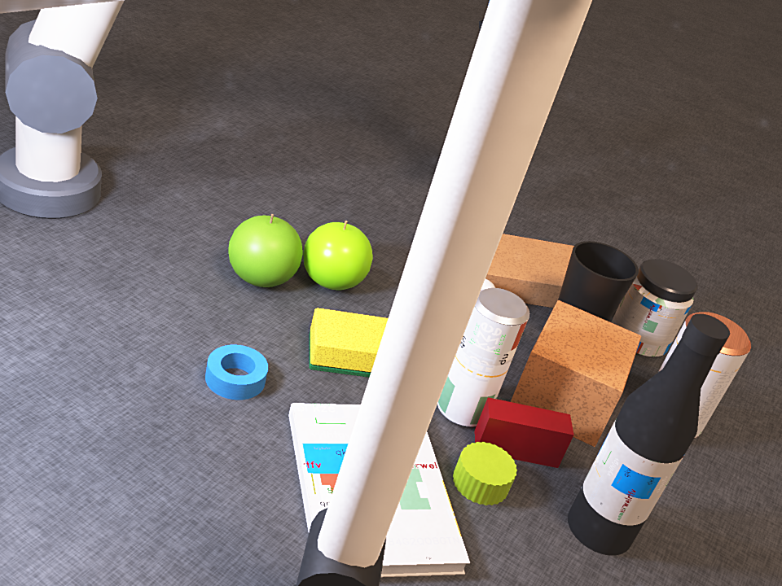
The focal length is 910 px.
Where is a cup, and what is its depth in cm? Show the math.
Position in the image: (594, 286)
Endpoints: (567, 265), (627, 291)
Size in the image = sqrt((627 - 567)**2 + (291 - 265)**2) = 65 px
Physical size ~ 6.7 cm
Distance = focal length * physical size / size in the image = 910 * 6.7 / 65 = 93.8 cm
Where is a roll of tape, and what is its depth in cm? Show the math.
Position in the image: (235, 382)
Endpoints: (207, 366), (265, 378)
Size in the image = sqrt((265 - 207)**2 + (378 - 366)**2) = 59 px
Physical size ~ 5.4 cm
Distance = focal length * physical size / size in the image = 910 * 5.4 / 59 = 83.3 cm
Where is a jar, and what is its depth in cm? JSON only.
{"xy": [656, 305], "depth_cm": 100.0}
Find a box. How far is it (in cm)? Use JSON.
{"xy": [578, 369], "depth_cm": 86.6}
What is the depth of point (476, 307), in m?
0.810
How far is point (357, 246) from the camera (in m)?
0.973
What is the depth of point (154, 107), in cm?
126.1
